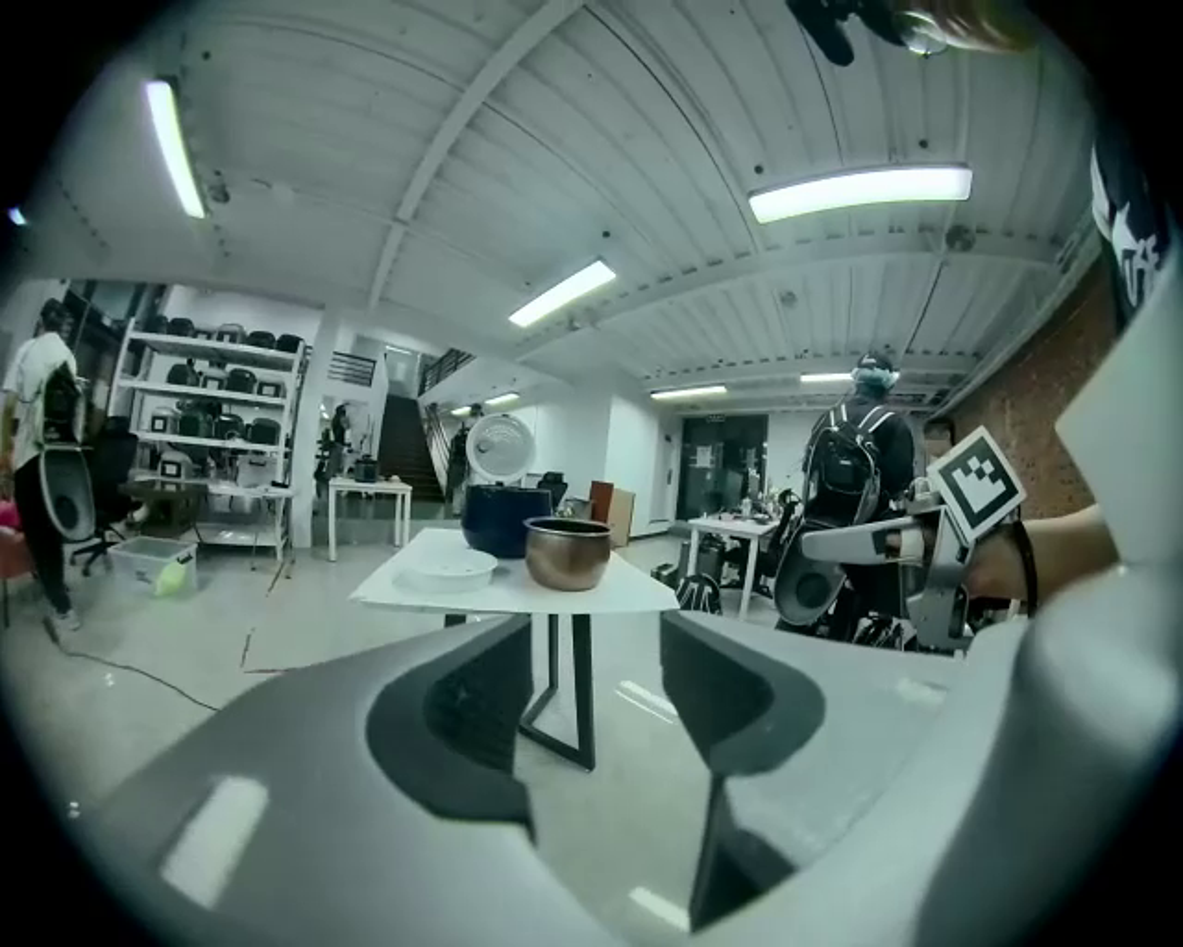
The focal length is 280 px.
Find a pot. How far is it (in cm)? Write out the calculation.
Location: (568, 553)
Edges: (525, 554), (609, 554)
Span in pixels = 609 - 525 = 84 px
Real span: about 19.1 cm
Depth = focal length * real span / span in pixels = 280 * 19.1 / 84 = 63.7 cm
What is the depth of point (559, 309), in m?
2.856
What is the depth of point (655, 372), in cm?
433.3
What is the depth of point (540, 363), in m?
4.252
